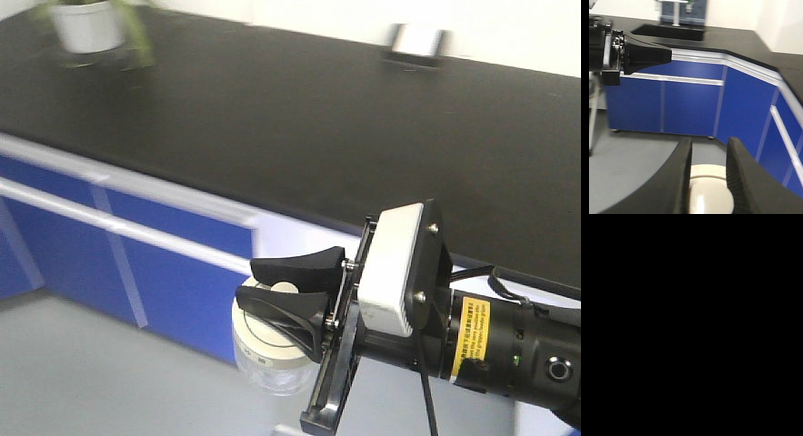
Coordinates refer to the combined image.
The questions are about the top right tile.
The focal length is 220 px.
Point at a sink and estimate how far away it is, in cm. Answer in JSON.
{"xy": [669, 30], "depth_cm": 177.7}
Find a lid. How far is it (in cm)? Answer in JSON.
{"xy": [708, 196], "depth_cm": 9.3}
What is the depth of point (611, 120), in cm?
161.2
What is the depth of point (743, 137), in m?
1.461
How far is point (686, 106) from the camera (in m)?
1.549
